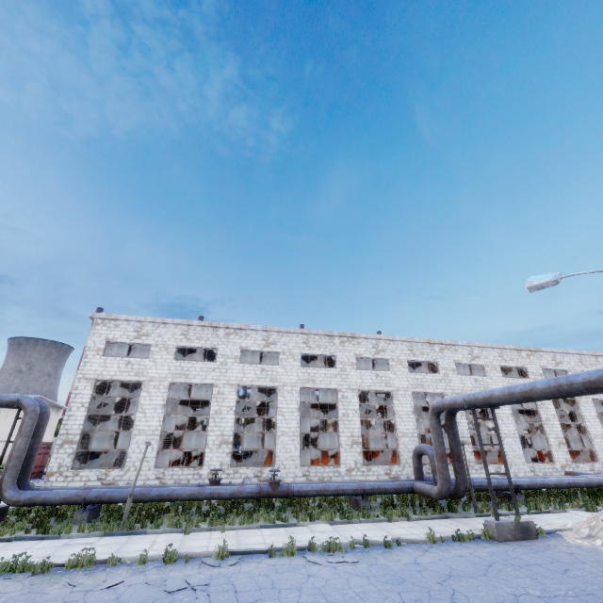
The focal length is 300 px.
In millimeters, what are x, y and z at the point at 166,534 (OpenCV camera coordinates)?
(-5336, 9203, 11898)

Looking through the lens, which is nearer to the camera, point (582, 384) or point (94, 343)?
point (582, 384)

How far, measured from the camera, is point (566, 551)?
10.3 m

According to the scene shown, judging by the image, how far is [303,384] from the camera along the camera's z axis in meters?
22.2

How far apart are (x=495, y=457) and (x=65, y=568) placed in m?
30.1

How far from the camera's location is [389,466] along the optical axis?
69.5 feet

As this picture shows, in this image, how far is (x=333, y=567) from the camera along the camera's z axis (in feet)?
29.2

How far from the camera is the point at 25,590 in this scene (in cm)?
749

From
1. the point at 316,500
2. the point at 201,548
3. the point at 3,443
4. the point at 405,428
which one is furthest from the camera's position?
the point at 3,443

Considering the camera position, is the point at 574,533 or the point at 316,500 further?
the point at 316,500

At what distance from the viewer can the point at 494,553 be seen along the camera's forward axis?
33.1 feet

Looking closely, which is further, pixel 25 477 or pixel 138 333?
pixel 138 333

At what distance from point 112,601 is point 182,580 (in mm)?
1613

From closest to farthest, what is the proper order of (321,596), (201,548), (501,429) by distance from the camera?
1. (321,596)
2. (201,548)
3. (501,429)

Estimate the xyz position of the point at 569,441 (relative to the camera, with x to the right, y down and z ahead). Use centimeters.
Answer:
(3578, 1868, 4025)

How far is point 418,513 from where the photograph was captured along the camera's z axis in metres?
14.9

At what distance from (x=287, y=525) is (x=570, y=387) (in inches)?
468

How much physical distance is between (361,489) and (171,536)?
9.42 m

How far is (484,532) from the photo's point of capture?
1155cm

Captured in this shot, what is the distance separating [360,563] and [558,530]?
30.7 ft

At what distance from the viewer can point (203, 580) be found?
795 centimetres

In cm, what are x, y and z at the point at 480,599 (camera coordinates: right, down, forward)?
(424, 707, 715)

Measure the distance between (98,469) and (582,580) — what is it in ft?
71.4
